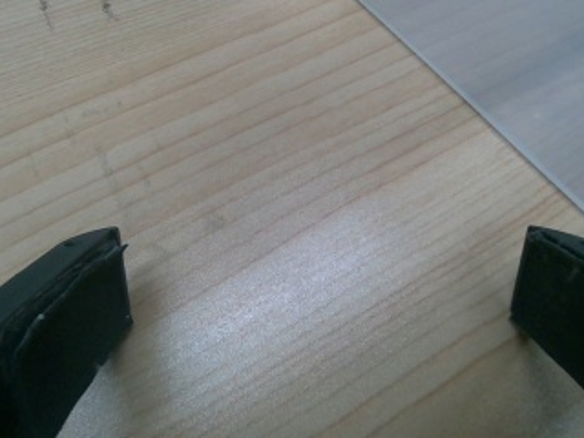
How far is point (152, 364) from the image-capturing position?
95mm

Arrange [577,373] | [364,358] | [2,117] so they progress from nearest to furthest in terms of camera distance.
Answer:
[577,373], [364,358], [2,117]

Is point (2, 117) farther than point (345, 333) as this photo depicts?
Yes

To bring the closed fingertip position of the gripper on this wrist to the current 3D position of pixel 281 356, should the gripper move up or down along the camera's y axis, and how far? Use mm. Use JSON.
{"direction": "down", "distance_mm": 26}

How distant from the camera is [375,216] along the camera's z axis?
0.373 ft

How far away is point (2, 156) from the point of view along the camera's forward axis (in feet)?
0.39

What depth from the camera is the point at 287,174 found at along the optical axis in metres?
0.12

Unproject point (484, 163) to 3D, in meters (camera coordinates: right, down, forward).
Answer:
(0.058, -0.017, 0.122)

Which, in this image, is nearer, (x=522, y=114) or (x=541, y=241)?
(x=541, y=241)

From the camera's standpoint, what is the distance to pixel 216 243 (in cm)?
10.8

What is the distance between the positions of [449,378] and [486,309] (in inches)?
0.82

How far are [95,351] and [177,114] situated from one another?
79mm

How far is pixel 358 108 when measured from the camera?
0.13 meters

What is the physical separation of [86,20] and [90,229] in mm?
86

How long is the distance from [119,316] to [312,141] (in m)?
0.07

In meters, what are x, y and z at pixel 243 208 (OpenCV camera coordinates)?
(-0.014, -0.003, 0.113)

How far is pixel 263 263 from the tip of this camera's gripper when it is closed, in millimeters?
16

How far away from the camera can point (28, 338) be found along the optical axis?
5.6 centimetres

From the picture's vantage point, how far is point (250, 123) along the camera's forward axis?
0.12 meters

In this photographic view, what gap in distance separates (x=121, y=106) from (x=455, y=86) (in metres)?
0.11

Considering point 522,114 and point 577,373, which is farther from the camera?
point 522,114

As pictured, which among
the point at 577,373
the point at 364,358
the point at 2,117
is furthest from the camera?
the point at 2,117

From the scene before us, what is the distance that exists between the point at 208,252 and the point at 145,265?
1.7 centimetres

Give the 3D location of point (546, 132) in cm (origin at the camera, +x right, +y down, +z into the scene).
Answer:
(7.9, -2.7, 12.6)

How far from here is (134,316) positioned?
0.10 meters

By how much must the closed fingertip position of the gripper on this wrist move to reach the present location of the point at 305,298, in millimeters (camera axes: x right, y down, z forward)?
(-2, 13, -11)

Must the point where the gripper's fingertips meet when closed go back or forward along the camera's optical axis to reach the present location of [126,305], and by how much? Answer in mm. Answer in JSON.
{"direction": "back", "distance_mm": 30}
